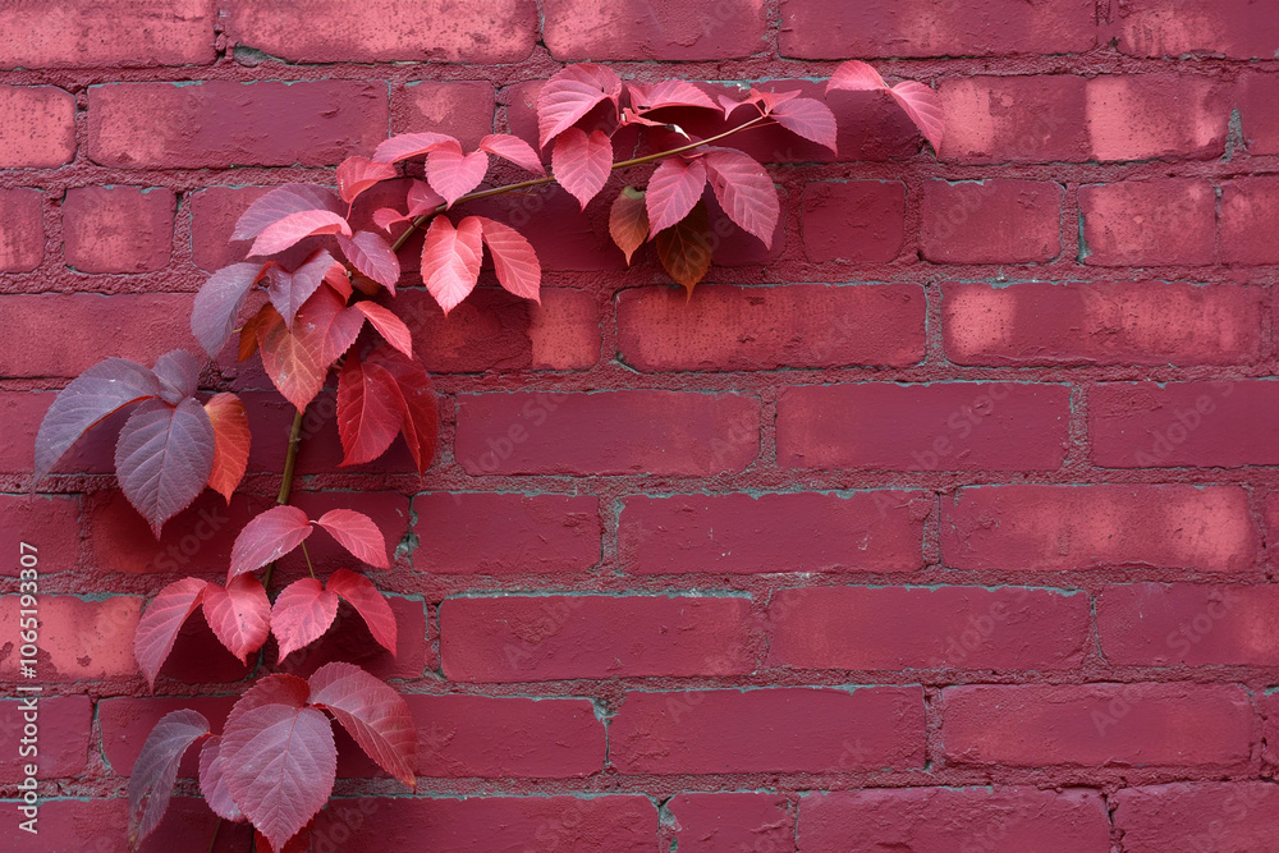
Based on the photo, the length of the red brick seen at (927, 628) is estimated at 21.1 centimeters.
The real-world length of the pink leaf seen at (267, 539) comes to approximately 6.2 centimeters.
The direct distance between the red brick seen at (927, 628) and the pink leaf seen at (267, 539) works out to 42.9 centimeters.
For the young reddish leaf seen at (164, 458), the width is 6.2 centimeters.
